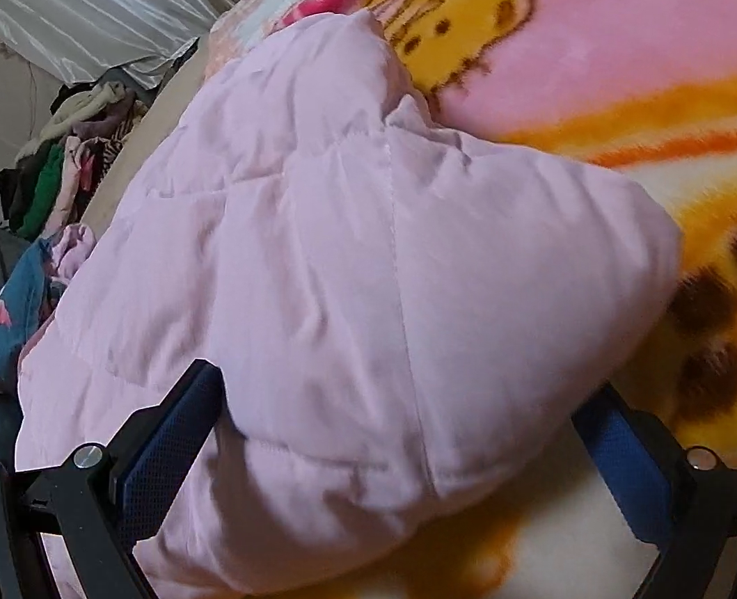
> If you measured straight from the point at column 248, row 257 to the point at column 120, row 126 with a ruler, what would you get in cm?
The distance is about 230.7 cm.
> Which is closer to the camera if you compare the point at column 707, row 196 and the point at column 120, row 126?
It's the point at column 707, row 196.
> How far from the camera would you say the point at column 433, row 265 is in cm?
About 7.6 cm.
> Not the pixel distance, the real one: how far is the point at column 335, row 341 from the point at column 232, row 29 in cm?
I'd say 108.3 cm.
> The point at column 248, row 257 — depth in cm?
Estimated at 10.9 cm.
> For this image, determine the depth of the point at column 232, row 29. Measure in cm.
Its depth is about 86.9 cm.
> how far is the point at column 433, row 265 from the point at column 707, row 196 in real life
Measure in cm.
My estimate is 10.4 cm.
